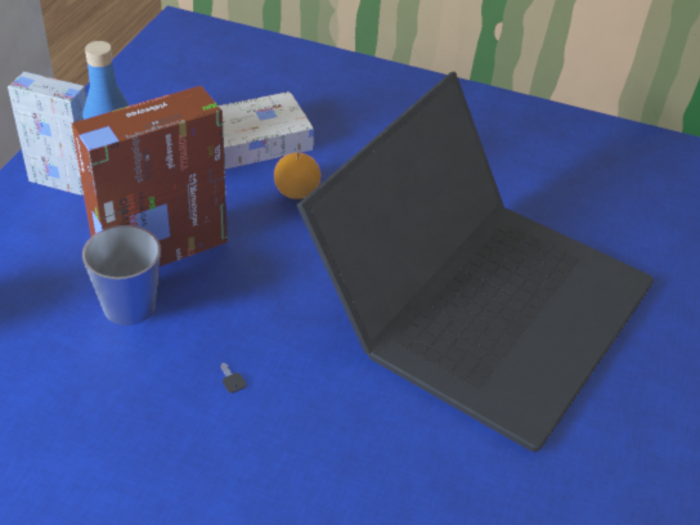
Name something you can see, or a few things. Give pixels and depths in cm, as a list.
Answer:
- laptop (465,274): 120.5 cm
- cup (124,259): 114.0 cm
- key (232,380): 107.6 cm
- box (48,129): 122.0 cm

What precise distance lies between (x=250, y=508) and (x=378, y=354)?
24.1cm

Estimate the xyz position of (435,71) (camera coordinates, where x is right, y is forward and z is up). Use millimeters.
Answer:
(137, 1547, 306)

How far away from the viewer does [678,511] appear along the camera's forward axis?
39.30 inches

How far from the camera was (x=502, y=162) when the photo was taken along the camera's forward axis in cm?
139.0

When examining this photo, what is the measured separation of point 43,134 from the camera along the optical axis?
1.229m

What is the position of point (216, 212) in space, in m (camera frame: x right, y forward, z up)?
(-0.166, 1.192, 0.062)

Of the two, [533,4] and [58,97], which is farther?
[533,4]

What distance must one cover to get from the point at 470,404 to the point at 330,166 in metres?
0.447

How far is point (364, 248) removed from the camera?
3.601ft

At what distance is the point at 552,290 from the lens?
3.921 ft

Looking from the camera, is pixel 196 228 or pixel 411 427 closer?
pixel 411 427

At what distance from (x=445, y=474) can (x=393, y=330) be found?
194mm

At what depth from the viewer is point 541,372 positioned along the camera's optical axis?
1.102 m

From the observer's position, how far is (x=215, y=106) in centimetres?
109.6

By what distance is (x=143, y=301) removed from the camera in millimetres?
1104

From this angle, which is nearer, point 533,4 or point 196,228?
point 196,228

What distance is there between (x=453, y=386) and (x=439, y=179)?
0.270m
